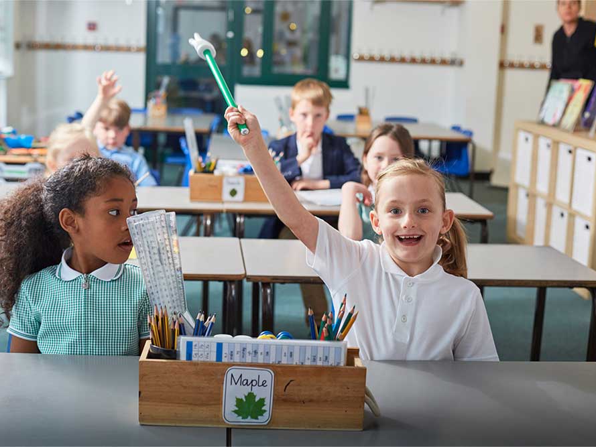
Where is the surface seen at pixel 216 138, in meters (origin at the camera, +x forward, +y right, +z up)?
(6.03, -0.59, 0.62)

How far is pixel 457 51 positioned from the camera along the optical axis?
907 centimetres

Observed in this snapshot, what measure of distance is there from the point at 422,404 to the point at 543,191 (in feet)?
14.1

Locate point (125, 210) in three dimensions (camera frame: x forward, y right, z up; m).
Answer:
(1.88, -0.39, 0.03)

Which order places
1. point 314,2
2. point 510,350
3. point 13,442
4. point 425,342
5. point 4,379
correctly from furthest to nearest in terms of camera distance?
point 314,2 > point 510,350 > point 425,342 > point 4,379 > point 13,442

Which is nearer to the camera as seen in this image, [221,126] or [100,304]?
[100,304]

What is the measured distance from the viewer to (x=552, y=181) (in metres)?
5.21

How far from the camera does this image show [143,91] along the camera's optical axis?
941 centimetres

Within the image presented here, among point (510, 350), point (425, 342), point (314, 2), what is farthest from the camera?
point (314, 2)

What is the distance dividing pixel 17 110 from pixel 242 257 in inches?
267

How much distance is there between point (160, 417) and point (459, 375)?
1.88 feet

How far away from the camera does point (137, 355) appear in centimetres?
185

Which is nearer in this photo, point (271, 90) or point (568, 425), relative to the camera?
point (568, 425)

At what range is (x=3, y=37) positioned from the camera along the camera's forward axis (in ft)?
27.8

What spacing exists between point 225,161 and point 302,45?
512 centimetres

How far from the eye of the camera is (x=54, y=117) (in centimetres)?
942

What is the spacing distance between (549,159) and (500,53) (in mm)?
3503

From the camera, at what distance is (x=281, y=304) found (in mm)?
4328

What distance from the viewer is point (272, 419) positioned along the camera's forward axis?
128 cm

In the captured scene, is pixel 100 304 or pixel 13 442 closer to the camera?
pixel 13 442

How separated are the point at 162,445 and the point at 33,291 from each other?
0.82 meters

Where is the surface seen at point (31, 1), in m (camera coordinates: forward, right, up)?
(9.00, -2.90, 2.41)

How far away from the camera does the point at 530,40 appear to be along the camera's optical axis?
27.7ft
